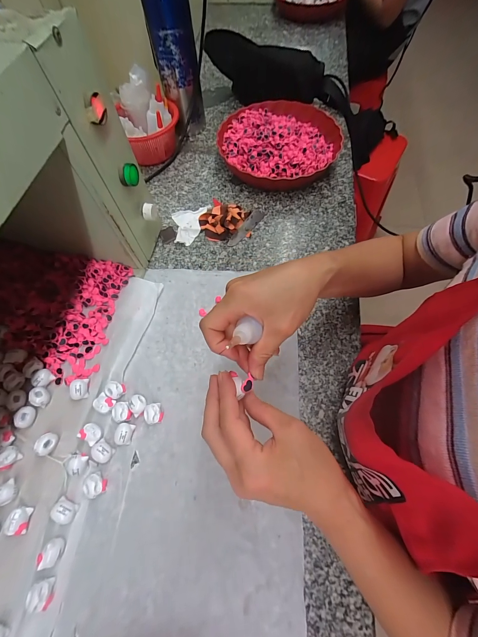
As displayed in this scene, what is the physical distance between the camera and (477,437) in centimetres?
16.9

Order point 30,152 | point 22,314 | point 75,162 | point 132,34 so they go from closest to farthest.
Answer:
point 30,152
point 75,162
point 22,314
point 132,34

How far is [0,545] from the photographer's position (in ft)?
0.976

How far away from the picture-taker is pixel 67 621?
283 mm

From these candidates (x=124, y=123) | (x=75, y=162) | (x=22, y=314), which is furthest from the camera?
(x=124, y=123)

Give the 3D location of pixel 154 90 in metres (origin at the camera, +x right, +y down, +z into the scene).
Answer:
(-0.172, -0.464, 0.551)

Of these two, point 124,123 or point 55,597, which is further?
point 124,123

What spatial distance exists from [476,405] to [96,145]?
430mm

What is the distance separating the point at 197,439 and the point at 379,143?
3.917ft

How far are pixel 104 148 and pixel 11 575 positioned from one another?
488 millimetres

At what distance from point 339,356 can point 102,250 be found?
1.307 ft

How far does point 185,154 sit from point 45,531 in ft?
2.255

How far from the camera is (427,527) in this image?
193mm

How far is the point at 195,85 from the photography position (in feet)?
1.854

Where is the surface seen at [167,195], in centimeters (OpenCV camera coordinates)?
(-14.7, -25.0, 55.2)

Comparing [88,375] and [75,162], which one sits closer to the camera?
[75,162]

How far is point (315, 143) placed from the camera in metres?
0.553

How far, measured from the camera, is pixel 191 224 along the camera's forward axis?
507mm

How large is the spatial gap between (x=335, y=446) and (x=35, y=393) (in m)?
0.393

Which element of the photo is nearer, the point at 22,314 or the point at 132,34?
the point at 22,314

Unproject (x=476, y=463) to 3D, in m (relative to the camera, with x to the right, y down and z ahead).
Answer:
(0.144, 0.088, 0.165)

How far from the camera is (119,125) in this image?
340 millimetres

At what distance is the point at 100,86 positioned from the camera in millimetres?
726
